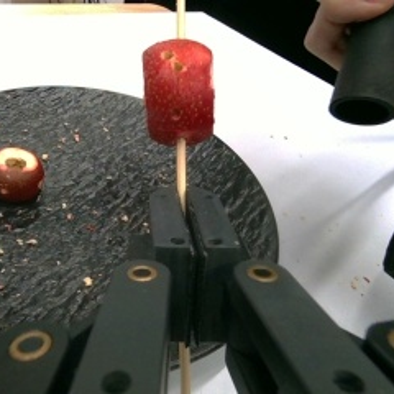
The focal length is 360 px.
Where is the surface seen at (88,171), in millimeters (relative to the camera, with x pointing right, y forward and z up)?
(-68, 214, 16)

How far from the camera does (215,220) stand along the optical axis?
3.54 inches

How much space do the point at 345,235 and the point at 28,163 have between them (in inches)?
8.38

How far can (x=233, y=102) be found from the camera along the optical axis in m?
0.37

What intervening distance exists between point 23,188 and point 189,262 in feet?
0.43

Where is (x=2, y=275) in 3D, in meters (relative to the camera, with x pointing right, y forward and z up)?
(-0.084, 0.144, -0.034)

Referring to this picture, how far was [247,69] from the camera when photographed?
44.8cm

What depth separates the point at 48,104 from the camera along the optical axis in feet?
0.78

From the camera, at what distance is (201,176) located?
9.38 inches

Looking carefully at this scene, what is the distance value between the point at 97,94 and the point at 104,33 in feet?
0.62

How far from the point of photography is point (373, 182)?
329 millimetres

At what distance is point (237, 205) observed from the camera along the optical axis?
0.22 meters

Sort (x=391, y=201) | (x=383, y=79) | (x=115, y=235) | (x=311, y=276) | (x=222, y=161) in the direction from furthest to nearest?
1. (x=391, y=201)
2. (x=222, y=161)
3. (x=311, y=276)
4. (x=115, y=235)
5. (x=383, y=79)

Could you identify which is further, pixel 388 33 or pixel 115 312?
pixel 388 33

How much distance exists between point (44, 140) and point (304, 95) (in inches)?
12.51

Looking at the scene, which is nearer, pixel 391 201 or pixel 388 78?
pixel 388 78

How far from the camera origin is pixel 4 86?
0.884 ft
